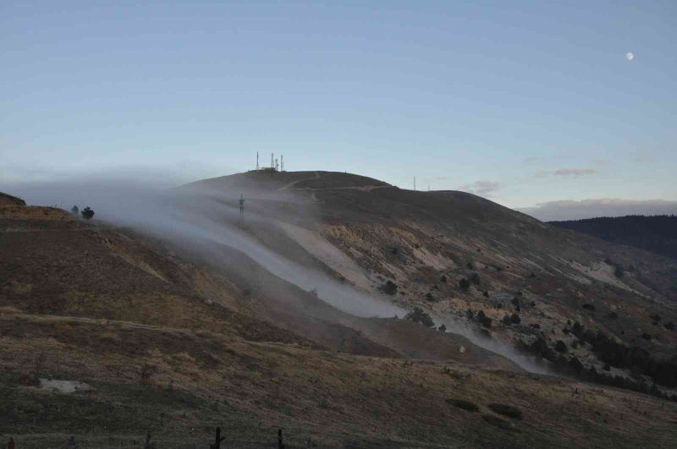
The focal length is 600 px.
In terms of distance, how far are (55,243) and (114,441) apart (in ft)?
85.0

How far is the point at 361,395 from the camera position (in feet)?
80.2

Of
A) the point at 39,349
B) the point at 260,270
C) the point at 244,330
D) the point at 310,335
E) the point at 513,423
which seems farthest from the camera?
the point at 260,270

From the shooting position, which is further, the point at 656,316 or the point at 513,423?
the point at 656,316

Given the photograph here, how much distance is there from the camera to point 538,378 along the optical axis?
35719mm

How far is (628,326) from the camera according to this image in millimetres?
71062

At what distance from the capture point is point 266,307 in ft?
140

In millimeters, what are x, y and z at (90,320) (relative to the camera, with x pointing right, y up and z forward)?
(-10290, -3962, 24953)

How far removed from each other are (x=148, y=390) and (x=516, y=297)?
59986 millimetres

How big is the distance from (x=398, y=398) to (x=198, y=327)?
35.2 feet

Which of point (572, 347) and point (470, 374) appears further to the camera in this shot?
point (572, 347)

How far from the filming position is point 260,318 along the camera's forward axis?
39.9 metres

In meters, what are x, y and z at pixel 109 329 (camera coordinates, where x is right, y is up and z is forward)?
(-8.90, -4.08, 23.42)

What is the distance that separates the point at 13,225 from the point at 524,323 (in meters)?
49.0

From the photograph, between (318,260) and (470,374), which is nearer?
(470,374)

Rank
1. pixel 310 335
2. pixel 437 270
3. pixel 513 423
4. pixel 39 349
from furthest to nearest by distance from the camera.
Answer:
1. pixel 437 270
2. pixel 310 335
3. pixel 513 423
4. pixel 39 349

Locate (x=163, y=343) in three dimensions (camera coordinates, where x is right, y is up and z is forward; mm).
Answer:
(-6755, -4612, 23281)

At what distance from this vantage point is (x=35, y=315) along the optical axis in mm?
24578

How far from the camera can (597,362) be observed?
187ft

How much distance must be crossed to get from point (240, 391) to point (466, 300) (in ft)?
161

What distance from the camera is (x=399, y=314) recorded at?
5728 cm

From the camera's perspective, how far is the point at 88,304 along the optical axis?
29.5 metres

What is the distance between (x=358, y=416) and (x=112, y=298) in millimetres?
15222
